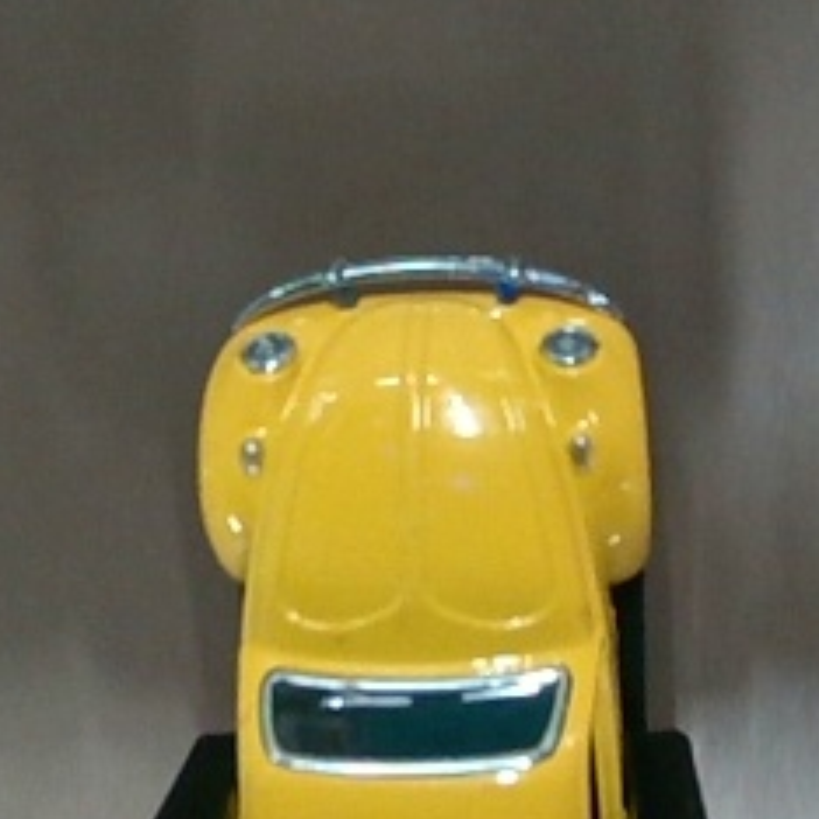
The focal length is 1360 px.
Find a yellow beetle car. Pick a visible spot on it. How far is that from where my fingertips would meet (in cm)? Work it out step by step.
Where the fingertips would meet: pixel (444, 796), depth: about 16.4 cm
Yellow beetle car: pixel (421, 428), depth: about 12.5 cm
Forward = object depth - fingertip depth = 12.5 - 16.4 = -3.9 cm
Right of the fingertips: about 0.1 cm
Down from the fingertips: about -4.8 cm
Total distance = sqrt(forward^2 + right^2 + down^2) = sqrt((-3.9)^2 + 0.1^2 + (-4.8)^2) = 6.2 cm
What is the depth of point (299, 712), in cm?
12.2
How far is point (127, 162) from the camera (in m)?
0.15
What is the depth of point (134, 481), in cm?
15.6
